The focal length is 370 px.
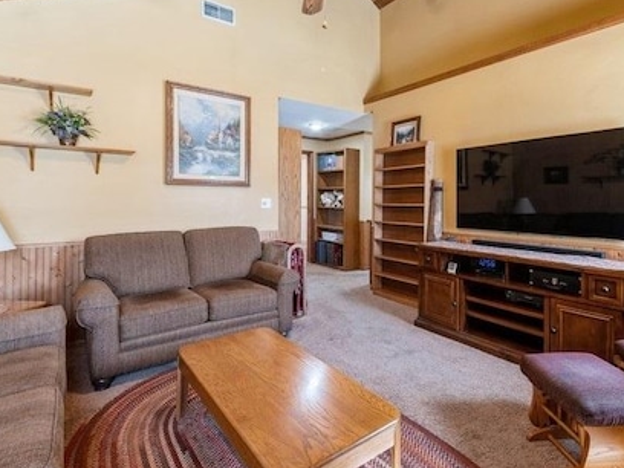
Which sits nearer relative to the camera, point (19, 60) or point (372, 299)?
point (19, 60)

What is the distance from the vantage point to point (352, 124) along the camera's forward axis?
221 inches

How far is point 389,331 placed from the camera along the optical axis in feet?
11.1

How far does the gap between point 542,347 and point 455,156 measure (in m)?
2.02

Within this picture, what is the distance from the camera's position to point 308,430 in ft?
4.32

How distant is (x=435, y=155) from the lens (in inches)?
160

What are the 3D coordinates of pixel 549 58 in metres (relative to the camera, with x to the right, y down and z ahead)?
(2.05, -1.51, 2.97)

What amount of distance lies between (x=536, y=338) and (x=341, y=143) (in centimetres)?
469

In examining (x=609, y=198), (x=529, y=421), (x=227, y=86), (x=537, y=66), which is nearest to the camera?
(x=529, y=421)

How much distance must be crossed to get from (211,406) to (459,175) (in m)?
3.15

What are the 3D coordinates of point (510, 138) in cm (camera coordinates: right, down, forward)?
(187, -91, 333)

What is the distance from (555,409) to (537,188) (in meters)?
1.82

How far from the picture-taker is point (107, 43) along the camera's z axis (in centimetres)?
317

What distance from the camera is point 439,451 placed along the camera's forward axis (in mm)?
1774

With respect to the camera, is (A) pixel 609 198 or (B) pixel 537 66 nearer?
(A) pixel 609 198

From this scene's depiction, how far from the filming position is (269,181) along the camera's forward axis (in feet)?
13.6

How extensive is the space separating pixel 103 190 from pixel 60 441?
7.86 ft

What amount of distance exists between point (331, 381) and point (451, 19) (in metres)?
4.19

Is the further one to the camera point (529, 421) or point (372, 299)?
point (372, 299)

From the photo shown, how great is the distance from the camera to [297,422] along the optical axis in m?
1.36

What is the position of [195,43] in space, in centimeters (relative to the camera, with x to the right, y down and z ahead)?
(-112, -187, 358)

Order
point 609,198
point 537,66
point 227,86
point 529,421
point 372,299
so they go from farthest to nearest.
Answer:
1. point 372,299
2. point 227,86
3. point 537,66
4. point 609,198
5. point 529,421

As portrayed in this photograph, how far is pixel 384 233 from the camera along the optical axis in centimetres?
476
